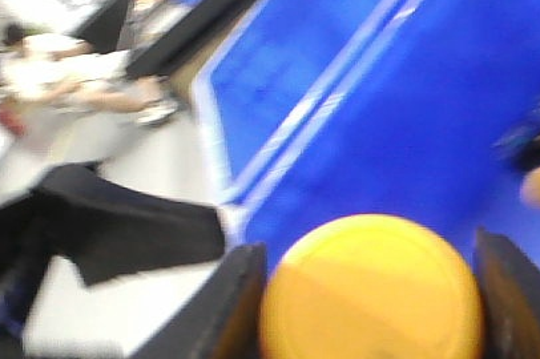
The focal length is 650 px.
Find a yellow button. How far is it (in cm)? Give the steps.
Location: (371, 311)
Edge pixels: (260, 328), (482, 328)
Apparent span = 482 - 260 = 222 px
Actual span ≈ 3.5 cm
Distance = focal length × actual span / apparent span = 650 × 3.5 / 222 = 10.2 cm
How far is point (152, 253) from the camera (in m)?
0.25
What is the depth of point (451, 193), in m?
0.53
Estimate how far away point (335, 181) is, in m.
0.50
